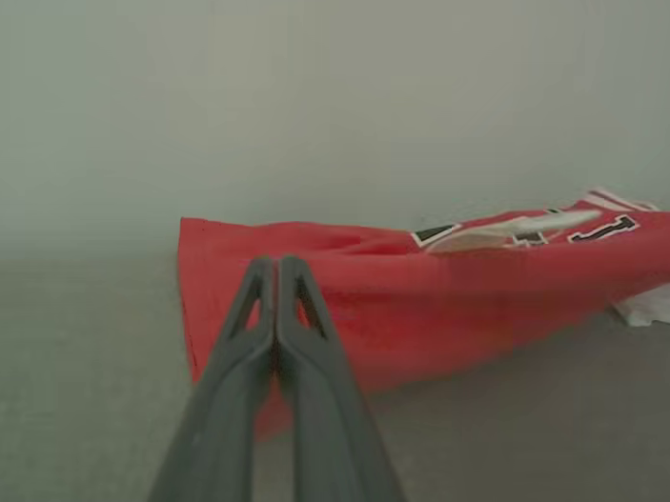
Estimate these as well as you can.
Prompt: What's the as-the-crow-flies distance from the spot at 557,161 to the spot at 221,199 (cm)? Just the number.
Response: 36

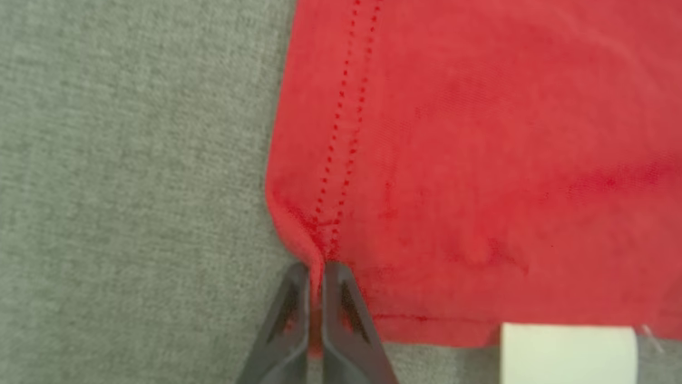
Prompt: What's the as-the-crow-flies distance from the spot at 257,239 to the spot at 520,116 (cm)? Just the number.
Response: 7

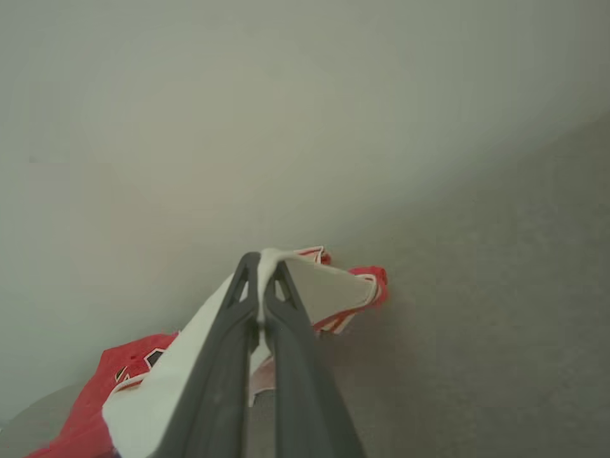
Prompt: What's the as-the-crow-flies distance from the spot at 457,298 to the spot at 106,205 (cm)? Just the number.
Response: 42

